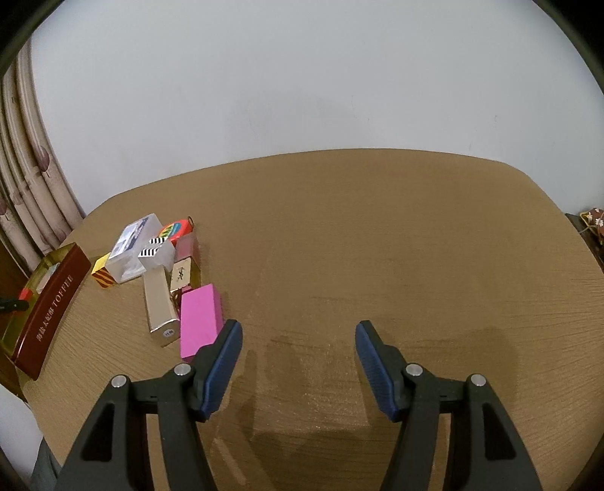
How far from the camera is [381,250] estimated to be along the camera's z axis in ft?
0.643

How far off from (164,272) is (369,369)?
18.3 cm

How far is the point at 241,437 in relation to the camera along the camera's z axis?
103 mm

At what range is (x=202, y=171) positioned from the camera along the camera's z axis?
0.434 m

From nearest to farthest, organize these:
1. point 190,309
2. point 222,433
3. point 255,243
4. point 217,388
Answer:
point 217,388 < point 222,433 < point 190,309 < point 255,243

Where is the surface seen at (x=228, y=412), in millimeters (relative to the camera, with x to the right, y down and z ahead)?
(-46, 99, 116)

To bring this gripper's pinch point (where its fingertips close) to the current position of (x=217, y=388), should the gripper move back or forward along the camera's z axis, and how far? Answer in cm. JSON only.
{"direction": "back", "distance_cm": 5.6}

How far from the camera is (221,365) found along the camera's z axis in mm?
80

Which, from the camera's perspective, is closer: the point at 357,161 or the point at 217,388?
the point at 217,388

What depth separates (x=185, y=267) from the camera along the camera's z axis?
0.595 ft

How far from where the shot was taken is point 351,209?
9.60 inches

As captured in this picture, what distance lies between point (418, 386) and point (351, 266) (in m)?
0.132

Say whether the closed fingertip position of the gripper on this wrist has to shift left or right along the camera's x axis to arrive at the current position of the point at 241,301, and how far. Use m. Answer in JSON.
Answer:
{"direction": "left", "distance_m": 0.050}

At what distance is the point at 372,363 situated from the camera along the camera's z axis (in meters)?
0.085

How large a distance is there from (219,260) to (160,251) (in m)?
0.061

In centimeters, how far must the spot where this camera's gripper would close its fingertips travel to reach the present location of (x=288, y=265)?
7.6

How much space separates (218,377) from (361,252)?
0.157 meters

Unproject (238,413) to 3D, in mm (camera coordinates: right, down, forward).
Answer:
(-39, 99, 115)

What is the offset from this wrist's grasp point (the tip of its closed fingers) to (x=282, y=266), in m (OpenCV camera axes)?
(-0.018, -0.026, 0.070)

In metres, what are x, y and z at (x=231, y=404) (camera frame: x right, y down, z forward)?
(-0.045, 0.095, 0.120)

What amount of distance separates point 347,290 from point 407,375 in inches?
4.18

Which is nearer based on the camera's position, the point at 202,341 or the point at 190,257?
the point at 202,341

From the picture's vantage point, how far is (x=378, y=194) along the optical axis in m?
0.259

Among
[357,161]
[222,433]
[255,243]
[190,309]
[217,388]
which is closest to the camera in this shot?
[217,388]

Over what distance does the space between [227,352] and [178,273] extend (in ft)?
0.387

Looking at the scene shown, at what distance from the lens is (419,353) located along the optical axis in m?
0.126
